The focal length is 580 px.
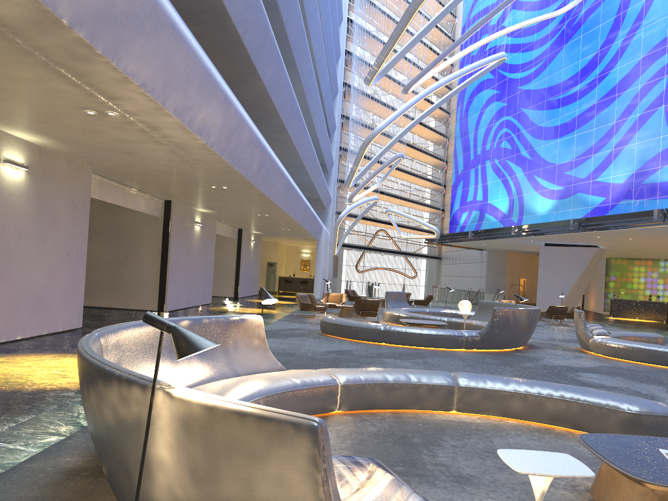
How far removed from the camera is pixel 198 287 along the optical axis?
2114cm

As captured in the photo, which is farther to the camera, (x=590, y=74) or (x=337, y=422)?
(x=590, y=74)

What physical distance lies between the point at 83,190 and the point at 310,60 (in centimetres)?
1186

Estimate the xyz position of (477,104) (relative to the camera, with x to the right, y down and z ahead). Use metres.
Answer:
(9.93, -11.48, 39.93)

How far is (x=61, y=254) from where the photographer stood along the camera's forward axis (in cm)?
1130

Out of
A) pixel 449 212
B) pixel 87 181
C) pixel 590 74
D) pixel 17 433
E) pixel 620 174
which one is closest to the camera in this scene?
pixel 17 433

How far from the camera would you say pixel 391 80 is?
5214cm

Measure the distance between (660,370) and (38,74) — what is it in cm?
1156

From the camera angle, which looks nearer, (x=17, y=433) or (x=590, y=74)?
(x=17, y=433)

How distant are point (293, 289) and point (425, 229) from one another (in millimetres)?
22084

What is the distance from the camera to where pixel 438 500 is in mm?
3927

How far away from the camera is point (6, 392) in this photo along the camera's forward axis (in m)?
6.24

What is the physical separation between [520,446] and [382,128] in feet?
70.3

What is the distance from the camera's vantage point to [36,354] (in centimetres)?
873

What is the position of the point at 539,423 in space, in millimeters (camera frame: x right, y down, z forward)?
(2190, 1631, 6173)

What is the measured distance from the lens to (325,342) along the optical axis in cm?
1253

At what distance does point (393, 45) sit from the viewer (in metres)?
18.7

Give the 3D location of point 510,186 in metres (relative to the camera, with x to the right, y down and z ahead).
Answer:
(10.75, -5.12, 35.23)

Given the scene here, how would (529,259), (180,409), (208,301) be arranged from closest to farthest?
(180,409)
(208,301)
(529,259)

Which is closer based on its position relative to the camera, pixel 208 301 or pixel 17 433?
pixel 17 433

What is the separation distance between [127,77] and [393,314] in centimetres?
1313

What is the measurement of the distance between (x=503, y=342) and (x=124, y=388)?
1125 centimetres

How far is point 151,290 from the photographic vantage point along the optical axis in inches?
700
